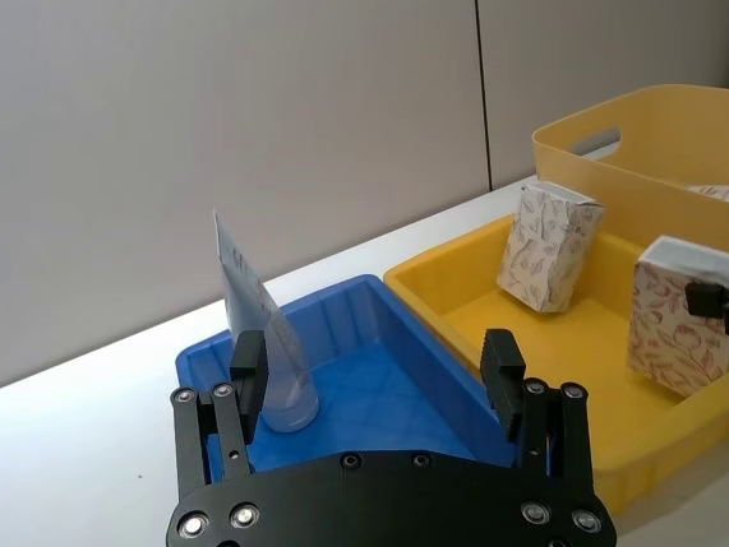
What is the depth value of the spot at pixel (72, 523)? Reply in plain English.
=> From where the picture was taken, the spot at pixel (72, 523) is about 34.3cm away.
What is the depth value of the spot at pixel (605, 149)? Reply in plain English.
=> From where the picture was taken, the spot at pixel (605, 149) is about 70.7cm away.
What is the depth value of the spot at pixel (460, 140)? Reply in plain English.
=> From where the picture was taken, the spot at pixel (460, 140) is about 59.7cm away.
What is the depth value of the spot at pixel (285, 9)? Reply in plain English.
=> From where the picture was taken, the spot at pixel (285, 9) is about 43.8cm away.
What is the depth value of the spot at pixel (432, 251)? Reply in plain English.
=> From where the picture was taken, the spot at pixel (432, 251) is about 43.3cm away.
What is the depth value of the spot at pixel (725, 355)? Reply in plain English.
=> From where the picture was taken, the spot at pixel (725, 355) is about 28.9cm away.
